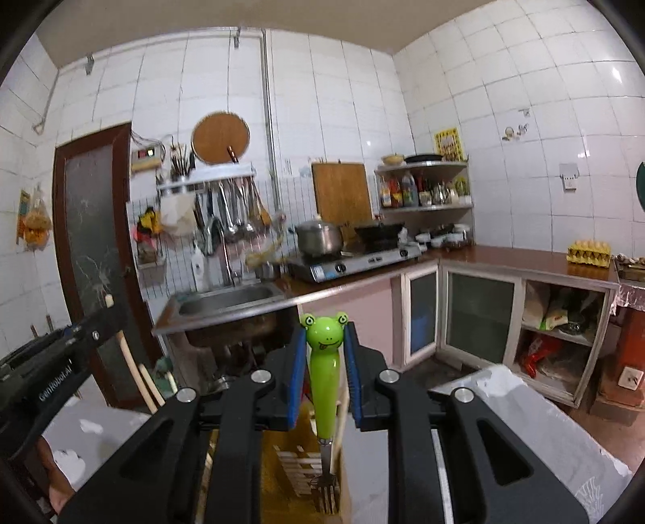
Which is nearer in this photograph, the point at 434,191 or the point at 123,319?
the point at 123,319

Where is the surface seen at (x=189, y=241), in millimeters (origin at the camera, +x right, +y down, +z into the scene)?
(-781, -135, 1295)

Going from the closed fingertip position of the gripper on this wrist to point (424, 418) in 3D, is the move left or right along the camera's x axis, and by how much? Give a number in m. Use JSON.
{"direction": "right", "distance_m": 0.027}

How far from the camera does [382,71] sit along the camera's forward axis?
70.14 inches

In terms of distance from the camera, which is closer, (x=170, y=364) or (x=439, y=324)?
(x=170, y=364)

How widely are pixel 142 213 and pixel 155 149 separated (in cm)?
38.6

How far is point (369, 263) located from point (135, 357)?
1579 mm

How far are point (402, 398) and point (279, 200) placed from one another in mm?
1516

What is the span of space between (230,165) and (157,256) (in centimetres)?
66.8

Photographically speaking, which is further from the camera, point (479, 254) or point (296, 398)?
point (479, 254)

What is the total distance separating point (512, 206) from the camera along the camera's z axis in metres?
1.323

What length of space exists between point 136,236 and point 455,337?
2023mm

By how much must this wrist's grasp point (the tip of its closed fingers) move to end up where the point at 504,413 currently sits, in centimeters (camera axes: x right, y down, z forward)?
(27.3, 18.9, 11.9)

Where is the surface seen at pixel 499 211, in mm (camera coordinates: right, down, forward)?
(1261, -382, 1424)

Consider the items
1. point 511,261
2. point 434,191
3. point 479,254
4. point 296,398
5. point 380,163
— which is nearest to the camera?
point 296,398

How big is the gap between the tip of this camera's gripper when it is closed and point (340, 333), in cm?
1.8

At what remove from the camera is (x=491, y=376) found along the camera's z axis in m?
0.339

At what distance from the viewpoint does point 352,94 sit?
1669 mm

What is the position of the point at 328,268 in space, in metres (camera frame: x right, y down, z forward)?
(0.025, 0.018, 1.145)

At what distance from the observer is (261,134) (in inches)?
55.29

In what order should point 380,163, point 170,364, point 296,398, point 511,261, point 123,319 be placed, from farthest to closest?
point 380,163
point 170,364
point 511,261
point 123,319
point 296,398

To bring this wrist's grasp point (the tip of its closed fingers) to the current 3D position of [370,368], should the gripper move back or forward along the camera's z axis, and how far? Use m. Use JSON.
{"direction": "back", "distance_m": 0.046}

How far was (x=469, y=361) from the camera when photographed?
124.3cm

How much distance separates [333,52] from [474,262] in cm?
197.6

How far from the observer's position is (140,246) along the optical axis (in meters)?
1.023

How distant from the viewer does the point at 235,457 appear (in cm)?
4.1

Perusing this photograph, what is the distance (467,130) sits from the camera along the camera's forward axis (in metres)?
1.466
